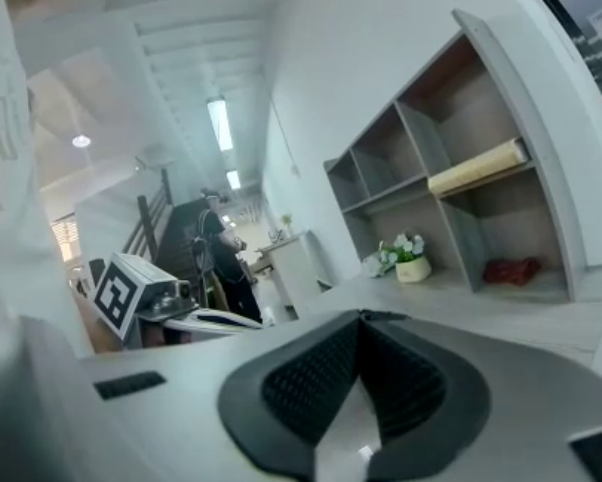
Prompt: Depth to point column 322, row 275, please. Measure in metres.
Response: 2.70 meters

Prompt: Depth to point column 168, row 242, please. Measure in metres.
Response: 4.66 meters

Prompt: Depth to point column 289, row 122, please. Measure in metres.
Response: 1.79 meters

